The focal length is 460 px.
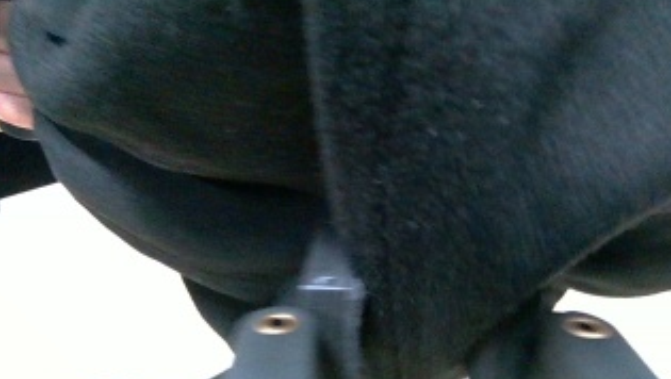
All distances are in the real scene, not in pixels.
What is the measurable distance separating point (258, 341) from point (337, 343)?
15 millimetres

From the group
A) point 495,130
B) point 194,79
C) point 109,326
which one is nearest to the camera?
point 495,130

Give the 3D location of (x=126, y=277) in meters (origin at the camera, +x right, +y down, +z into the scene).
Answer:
(-0.174, 0.074, 0.390)

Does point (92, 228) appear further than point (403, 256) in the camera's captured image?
Yes

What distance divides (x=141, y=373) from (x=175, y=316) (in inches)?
2.11

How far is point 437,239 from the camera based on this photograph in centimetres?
7.0

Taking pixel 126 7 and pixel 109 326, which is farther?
pixel 109 326

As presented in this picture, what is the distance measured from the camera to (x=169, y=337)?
32.1 centimetres

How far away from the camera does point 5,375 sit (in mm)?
302

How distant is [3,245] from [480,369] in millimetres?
509

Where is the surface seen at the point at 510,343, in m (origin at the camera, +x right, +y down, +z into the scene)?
(0.030, 0.026, 0.076)

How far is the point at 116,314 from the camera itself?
34.8cm

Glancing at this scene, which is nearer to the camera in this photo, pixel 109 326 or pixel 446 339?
pixel 446 339

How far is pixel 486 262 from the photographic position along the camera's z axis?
0.070m

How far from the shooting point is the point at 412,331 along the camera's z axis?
0.078m

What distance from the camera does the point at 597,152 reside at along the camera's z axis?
0.065 meters

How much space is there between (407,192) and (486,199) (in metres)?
0.012

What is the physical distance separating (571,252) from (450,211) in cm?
1.9

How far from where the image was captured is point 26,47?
88 millimetres

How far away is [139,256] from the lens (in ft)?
1.368

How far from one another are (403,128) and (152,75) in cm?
4.6

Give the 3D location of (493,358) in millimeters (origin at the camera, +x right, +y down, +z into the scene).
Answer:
(27, 29, 77)

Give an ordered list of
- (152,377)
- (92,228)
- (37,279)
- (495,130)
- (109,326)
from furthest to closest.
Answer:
(92,228)
(37,279)
(109,326)
(152,377)
(495,130)
